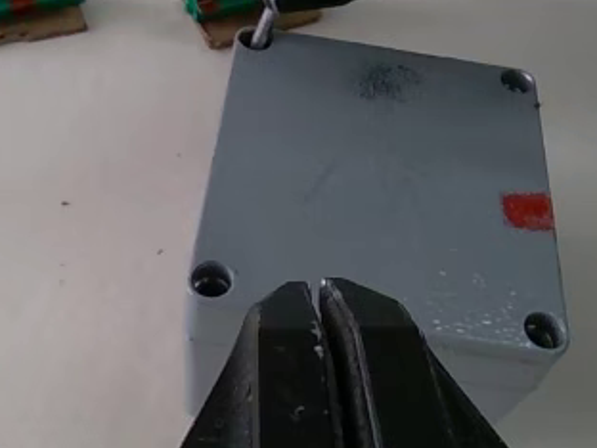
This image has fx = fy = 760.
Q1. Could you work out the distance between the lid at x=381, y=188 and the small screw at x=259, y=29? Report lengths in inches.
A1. Around 1.8 inches.

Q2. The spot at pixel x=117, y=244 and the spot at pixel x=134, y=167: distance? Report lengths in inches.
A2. Around 1.1 inches.

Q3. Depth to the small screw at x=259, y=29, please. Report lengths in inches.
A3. Around 6.7 inches.

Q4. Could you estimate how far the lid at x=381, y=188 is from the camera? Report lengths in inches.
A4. Around 6.1 inches.

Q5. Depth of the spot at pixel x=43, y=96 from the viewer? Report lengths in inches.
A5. Around 9.2 inches.

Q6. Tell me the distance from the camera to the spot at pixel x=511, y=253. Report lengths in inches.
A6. Around 5.9 inches.

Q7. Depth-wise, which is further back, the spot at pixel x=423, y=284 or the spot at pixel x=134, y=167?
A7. The spot at pixel x=134, y=167.

